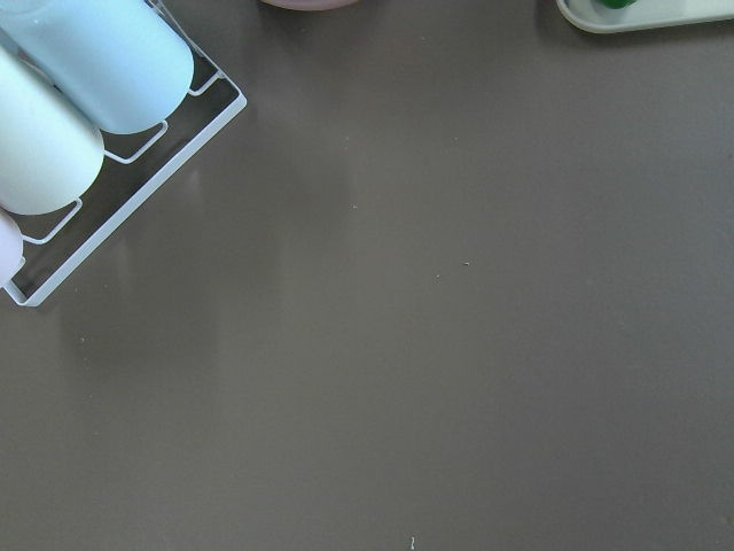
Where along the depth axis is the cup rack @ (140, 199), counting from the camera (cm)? ~40.3 centimeters
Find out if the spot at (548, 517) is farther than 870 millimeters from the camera nope
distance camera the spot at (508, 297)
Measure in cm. ~37.2 centimeters
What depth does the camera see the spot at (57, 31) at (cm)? ~26.4 centimeters
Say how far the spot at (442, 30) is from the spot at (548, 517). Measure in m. ~0.353 meters
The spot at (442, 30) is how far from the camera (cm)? ~39.9 centimeters
